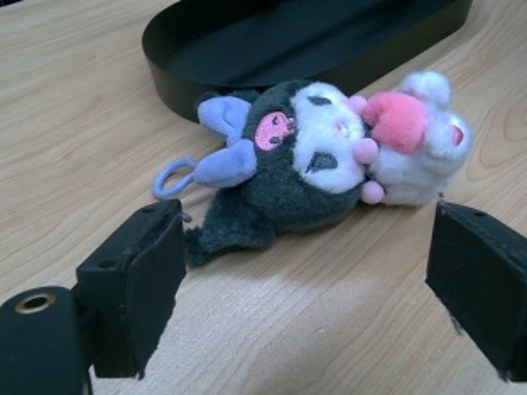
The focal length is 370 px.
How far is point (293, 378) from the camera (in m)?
0.134
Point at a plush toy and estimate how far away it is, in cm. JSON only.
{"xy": [286, 173], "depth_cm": 14.8}
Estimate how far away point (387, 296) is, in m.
0.153
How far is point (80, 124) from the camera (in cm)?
24.1
